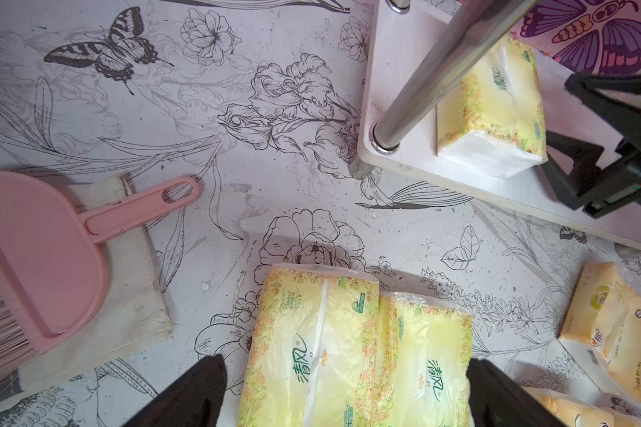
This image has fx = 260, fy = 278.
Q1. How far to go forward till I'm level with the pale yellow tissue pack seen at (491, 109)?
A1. Moving straight along its axis, the tool tip reaches the level of the pale yellow tissue pack seen at (491, 109) after 6.5 inches.

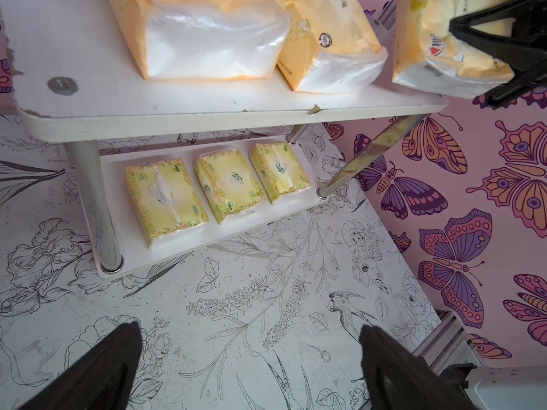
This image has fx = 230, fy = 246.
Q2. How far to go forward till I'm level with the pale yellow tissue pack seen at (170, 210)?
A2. Moving straight along its axis, the tool tip reaches the level of the pale yellow tissue pack seen at (170, 210) after 9.9 inches.

